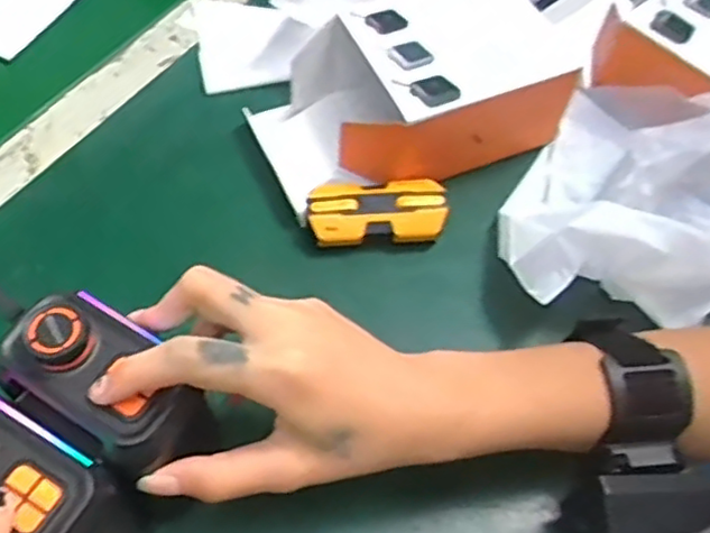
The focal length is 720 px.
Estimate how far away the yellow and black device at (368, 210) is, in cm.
41.9
